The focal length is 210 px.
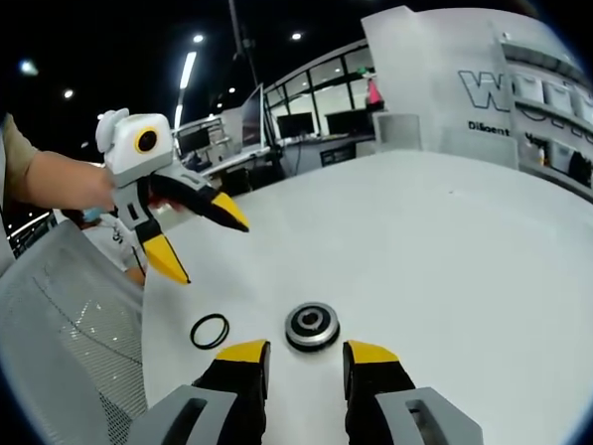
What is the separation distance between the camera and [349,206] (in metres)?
0.39

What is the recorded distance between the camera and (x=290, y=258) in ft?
0.87

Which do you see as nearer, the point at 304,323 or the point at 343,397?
the point at 343,397

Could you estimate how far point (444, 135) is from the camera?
2.783ft

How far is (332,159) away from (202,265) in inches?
79.32

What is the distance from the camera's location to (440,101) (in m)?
1.57

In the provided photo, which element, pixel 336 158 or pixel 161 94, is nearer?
pixel 336 158

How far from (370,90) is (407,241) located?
95.52 inches

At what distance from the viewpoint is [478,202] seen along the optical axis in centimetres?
30.6

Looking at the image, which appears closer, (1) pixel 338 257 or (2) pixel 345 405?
(2) pixel 345 405

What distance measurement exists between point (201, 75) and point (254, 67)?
3197mm

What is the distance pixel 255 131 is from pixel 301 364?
28.48 inches

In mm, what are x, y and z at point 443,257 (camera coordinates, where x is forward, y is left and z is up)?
(200, -172, -39)

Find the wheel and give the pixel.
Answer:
(313, 326)

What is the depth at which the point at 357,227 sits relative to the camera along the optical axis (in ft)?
1.00

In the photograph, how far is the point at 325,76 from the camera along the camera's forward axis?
327.6 centimetres

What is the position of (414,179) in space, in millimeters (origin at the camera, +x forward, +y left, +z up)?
(482, -308, 119)

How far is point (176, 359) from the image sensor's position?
14.3 cm
